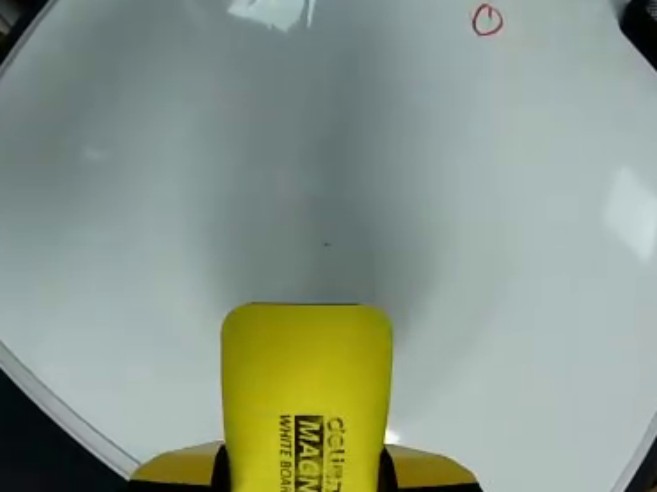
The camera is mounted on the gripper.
Operator: At what distance from the camera does pixel (x=87, y=254) appear?
Options: 8.6 cm | 37.5 cm | 4.1 cm | 17.9 cm
Robot: 17.9 cm
Operator: What's the range from the camera to pixel (x=105, y=265)?
Options: 8.3 cm | 1.8 cm | 17.9 cm | 3.8 cm
Robot: 17.9 cm
Operator: Who's closer to the camera, pixel (x=325, y=79) or pixel (x=311, y=396)?
Options: pixel (x=325, y=79) | pixel (x=311, y=396)
Robot: pixel (x=311, y=396)
Operator: Estimate the camera's range to pixel (x=414, y=59).
Options: 19.3 cm | 30.4 cm
Robot: 19.3 cm
